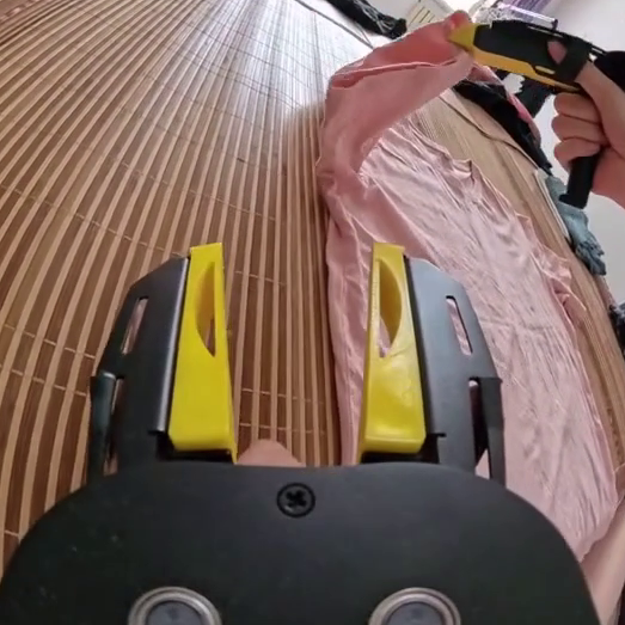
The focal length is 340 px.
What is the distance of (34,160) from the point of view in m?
0.20

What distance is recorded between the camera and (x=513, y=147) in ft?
3.75

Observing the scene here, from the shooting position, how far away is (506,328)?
491 millimetres

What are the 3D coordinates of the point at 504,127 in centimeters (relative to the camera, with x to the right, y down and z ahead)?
(91.6, -81.1, 127.1)

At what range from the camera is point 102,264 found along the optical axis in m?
0.22

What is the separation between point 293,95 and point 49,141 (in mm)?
354

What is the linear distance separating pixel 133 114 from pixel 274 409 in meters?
0.31

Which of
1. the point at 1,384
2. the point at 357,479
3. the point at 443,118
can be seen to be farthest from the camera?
the point at 443,118

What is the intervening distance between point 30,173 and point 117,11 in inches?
13.34

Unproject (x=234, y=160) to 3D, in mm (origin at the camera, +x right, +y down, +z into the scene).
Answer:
(-81, -157, 323)

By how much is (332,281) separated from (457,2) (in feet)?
16.92

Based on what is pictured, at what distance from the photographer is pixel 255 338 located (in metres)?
0.28

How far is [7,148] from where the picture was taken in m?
0.18

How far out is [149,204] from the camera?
25.6 cm

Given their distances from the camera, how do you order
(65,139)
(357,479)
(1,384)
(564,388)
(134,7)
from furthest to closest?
(564,388) → (134,7) → (65,139) → (1,384) → (357,479)

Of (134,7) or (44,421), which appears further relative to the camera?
(134,7)

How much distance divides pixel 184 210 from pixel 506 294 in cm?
53.3

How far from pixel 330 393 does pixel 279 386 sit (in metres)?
0.05

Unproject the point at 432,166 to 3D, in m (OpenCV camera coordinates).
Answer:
(0.236, -0.273, 0.593)

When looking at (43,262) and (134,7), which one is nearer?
(43,262)

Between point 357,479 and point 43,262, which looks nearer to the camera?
point 357,479

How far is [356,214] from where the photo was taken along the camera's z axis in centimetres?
38.5

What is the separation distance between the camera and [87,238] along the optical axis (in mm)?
216
